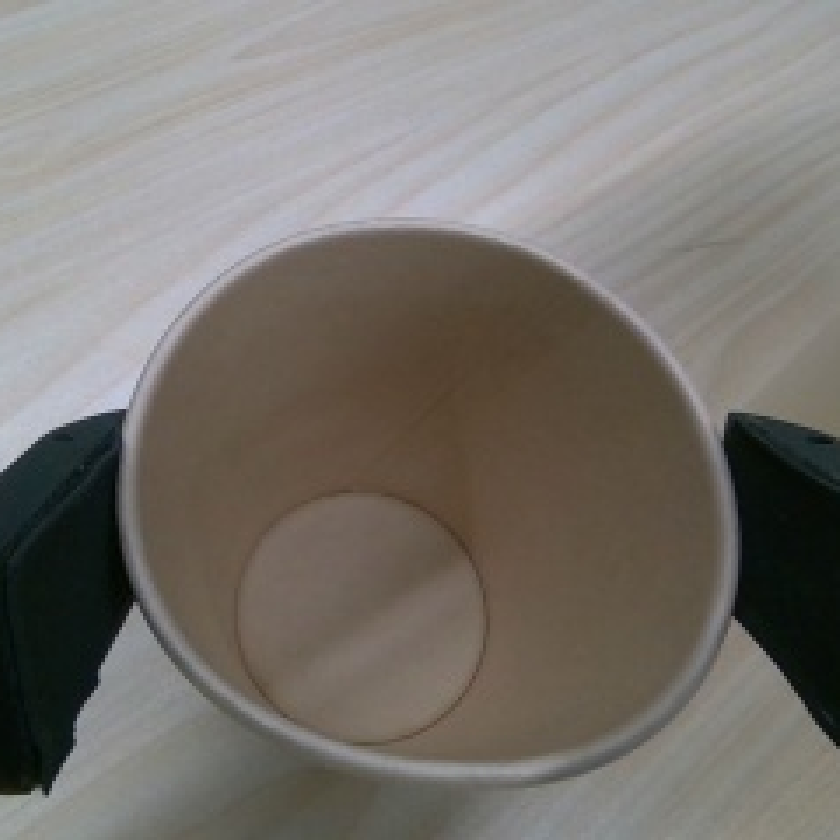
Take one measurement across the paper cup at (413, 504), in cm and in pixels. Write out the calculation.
True span ≈ 6.9 cm
Opposite edges: (120, 504), (733, 504)
Span in pixels = 733 − 120 = 613 px
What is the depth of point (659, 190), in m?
0.236
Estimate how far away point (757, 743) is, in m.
0.159
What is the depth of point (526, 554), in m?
0.136
